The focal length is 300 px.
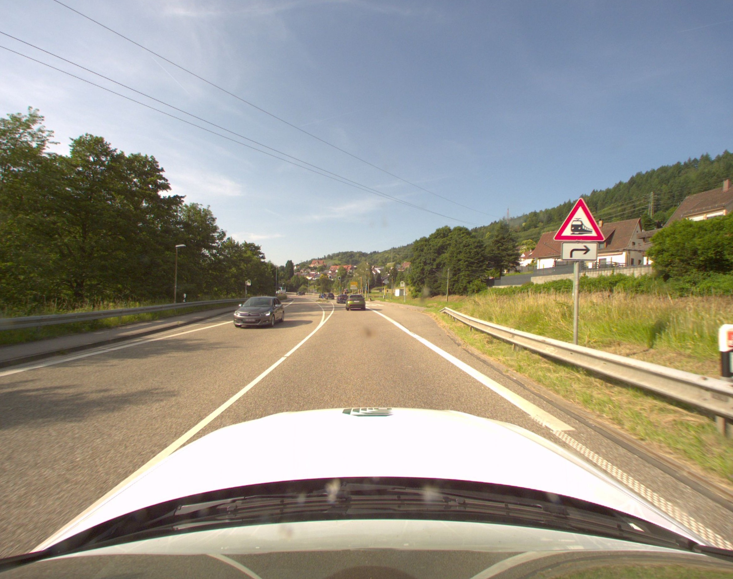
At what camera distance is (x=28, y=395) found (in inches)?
180

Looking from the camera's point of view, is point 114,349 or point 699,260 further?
point 699,260

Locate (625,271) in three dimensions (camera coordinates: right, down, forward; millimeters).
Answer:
(28757, -1943, 33862)

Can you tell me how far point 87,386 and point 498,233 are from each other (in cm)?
7642

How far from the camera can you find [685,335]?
216 inches

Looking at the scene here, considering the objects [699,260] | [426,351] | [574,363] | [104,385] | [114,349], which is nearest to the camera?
[574,363]

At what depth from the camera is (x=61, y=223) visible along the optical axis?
2093 cm

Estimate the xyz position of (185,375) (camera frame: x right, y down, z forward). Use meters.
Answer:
(-3.52, 1.65, 5.80)

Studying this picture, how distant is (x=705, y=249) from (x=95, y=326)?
3918 cm

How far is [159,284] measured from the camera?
2188cm

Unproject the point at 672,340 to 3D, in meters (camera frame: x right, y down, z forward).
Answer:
(5.63, 0.93, 5.62)

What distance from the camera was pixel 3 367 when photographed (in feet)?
20.8

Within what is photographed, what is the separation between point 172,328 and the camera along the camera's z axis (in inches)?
549

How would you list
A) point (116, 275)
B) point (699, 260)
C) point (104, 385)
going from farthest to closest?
point (699, 260) > point (116, 275) > point (104, 385)

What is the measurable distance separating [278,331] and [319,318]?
260 inches

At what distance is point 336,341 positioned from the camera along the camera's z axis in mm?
9948

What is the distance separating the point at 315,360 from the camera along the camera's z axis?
7014 millimetres

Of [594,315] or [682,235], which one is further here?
[682,235]

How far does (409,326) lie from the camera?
14.2 m

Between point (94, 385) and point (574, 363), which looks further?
point (94, 385)

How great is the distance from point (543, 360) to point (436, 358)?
221 centimetres

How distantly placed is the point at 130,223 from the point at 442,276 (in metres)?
66.3

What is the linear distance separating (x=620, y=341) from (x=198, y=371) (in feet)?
29.0
